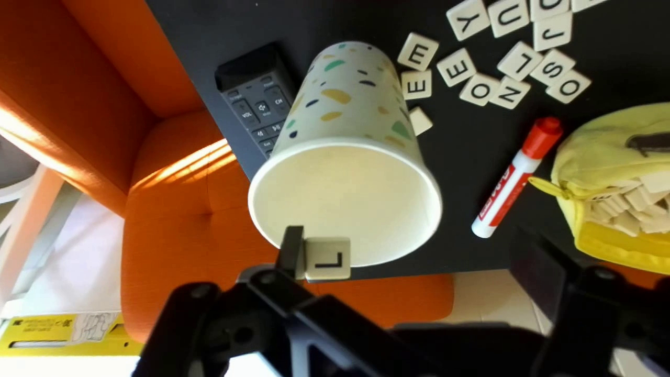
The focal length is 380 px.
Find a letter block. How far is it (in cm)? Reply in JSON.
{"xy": [327, 258], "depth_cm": 15.2}
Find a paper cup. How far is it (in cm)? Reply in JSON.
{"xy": [342, 112], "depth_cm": 16.3}
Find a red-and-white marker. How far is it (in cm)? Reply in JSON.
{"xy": [515, 180], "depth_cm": 28.1}
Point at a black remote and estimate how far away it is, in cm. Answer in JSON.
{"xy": [259, 99], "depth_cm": 24.4}
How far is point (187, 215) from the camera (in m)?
0.694
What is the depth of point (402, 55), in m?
0.231
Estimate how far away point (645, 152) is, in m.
0.225
